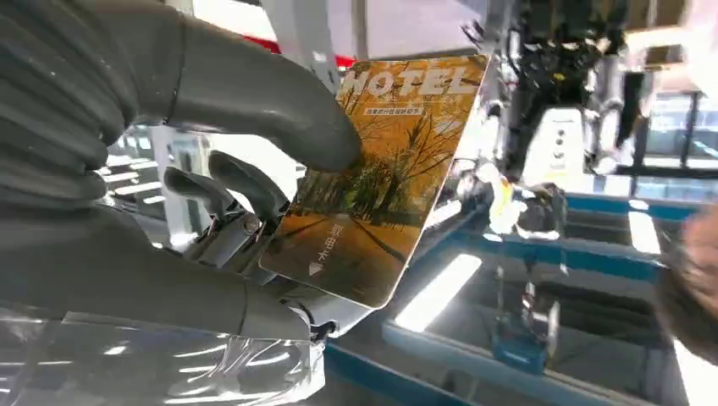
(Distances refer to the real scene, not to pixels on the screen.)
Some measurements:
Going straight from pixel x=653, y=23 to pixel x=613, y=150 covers 0.66 meters.
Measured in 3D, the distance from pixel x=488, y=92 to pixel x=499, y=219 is 0.63 meters.
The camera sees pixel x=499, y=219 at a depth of 1.87 meters.
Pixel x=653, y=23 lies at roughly 1.76 meters from the camera.
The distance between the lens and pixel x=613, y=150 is 1.73 meters.
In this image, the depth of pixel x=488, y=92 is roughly 1.66 meters.
